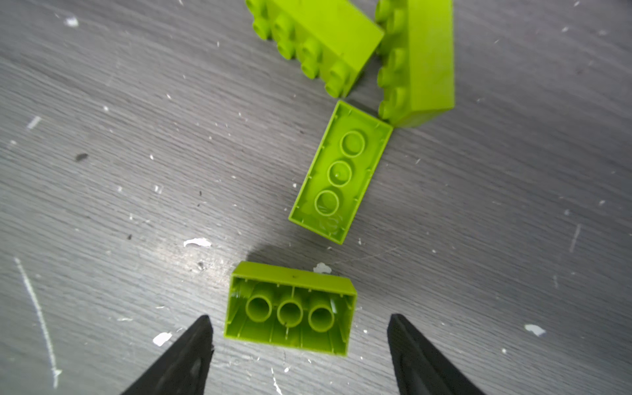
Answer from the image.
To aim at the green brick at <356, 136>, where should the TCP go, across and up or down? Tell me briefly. Approximately 31 mm right and 62 mm up.
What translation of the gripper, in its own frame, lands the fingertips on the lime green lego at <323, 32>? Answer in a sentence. It's 11 mm right, 105 mm up and 54 mm forward.
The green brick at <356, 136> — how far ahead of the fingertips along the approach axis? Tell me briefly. 59 mm in the pointing direction.
